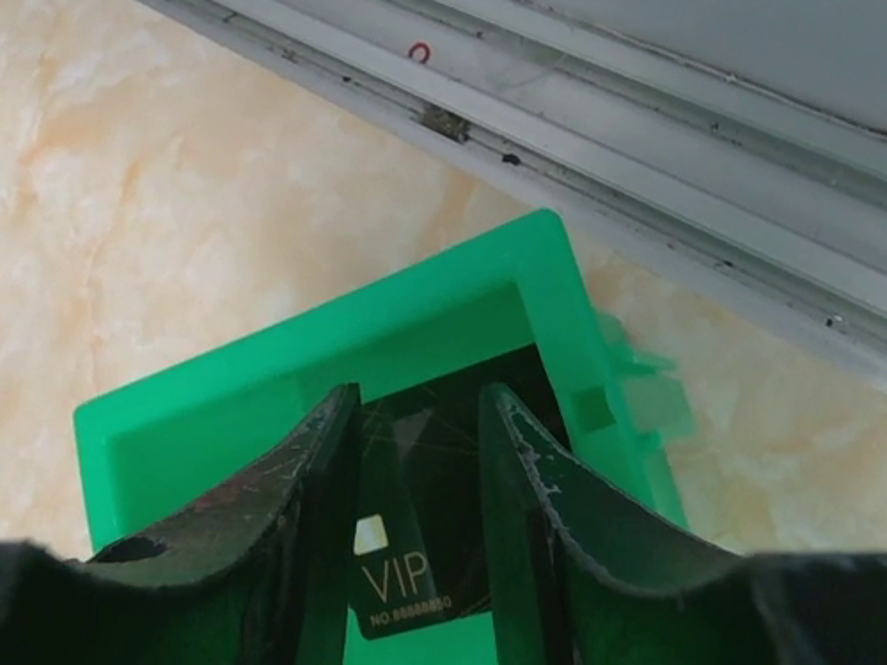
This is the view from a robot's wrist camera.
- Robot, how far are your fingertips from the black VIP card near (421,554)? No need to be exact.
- 3 cm
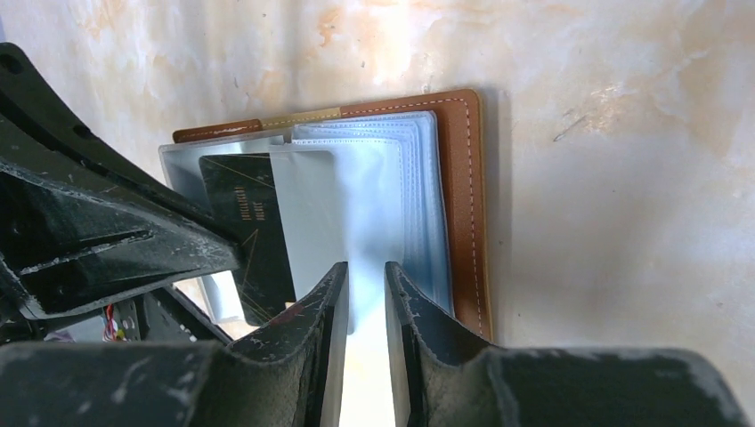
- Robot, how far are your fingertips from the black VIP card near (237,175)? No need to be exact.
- 6 cm
